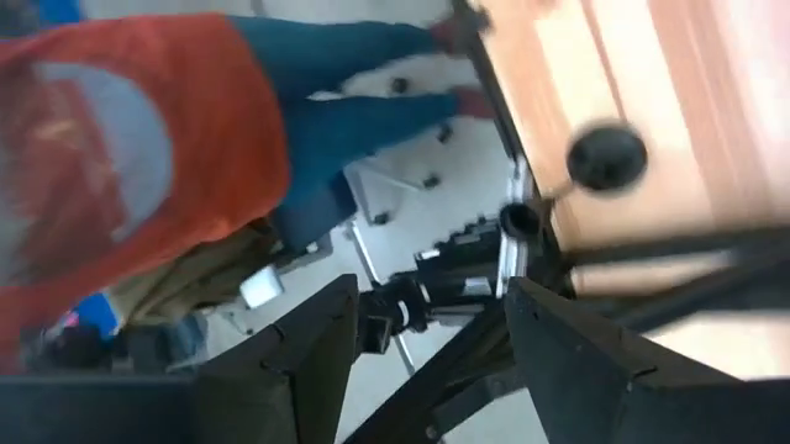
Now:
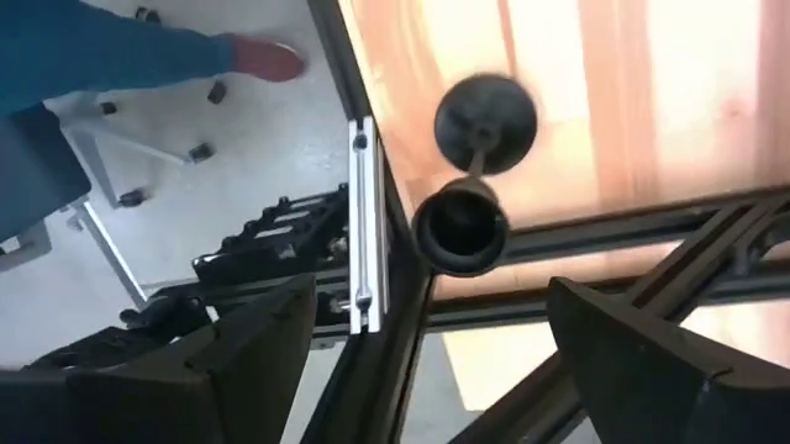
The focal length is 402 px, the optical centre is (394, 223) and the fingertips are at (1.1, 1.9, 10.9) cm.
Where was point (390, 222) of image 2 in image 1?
[543, 234]
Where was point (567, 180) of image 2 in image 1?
[681, 198]
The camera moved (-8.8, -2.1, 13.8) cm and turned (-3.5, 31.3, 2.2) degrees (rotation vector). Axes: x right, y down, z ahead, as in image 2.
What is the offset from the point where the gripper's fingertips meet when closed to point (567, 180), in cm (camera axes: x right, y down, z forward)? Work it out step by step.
Same point in image 1: (681, 198)
Lens distortion: small
Corrected for the turn = (681, 198) rotated by (3.5, -31.3, -2.2) degrees = (423, 174)
Parallax in x = 423 - 567 = -144 px
Pixels from centre = 423 - 394 = 29 px
Depth = (focal length * move right - pixels from centre * move ahead) / parallax = (402 * (-8.8) - 29 * 13.8) / (-144) = (-3537.6 - 400.2) / (-144) = -3937.8 / (-144) = 27.3 cm
Right of the camera = (x - centre x) * depth / focal length = (567 - 394) * 27.3 / 402 = 11.7 cm
Down from the camera = (y - centre y) * depth / focal length = (180 - 223) * 27.3 / 402 = -2.9 cm
From the fingertips = (right, down, depth) - fingertips = (11.7, -2.9, 27.3) - (1.1, 1.9, 10.9) = (10.6, -4.8, 16.4) cm
Between the fingers? no
